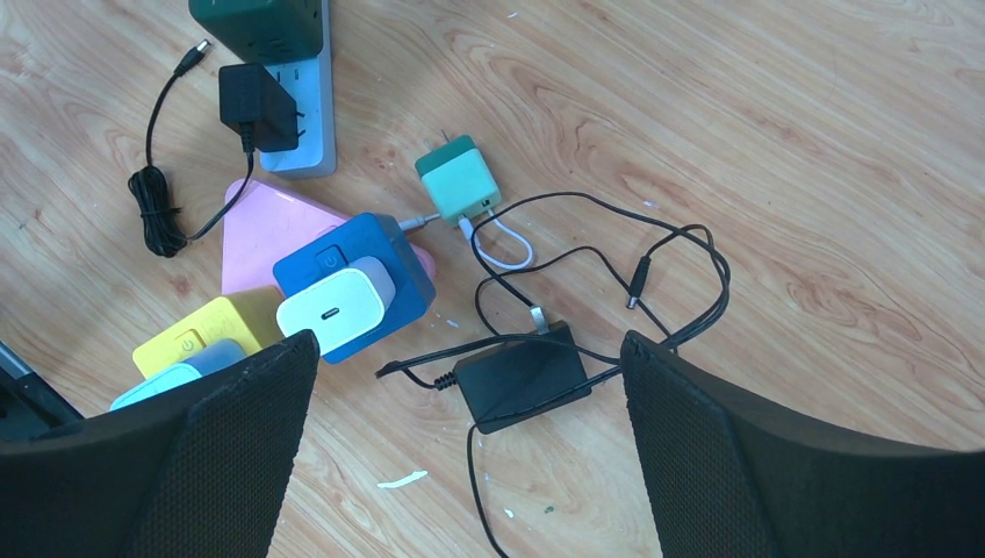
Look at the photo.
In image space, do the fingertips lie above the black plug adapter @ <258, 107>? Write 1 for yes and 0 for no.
0

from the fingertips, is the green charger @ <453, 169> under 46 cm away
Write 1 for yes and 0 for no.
1

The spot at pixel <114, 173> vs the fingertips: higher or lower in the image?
higher

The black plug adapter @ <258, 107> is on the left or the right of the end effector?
left

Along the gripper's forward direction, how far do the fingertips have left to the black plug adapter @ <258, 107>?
~0.171 m

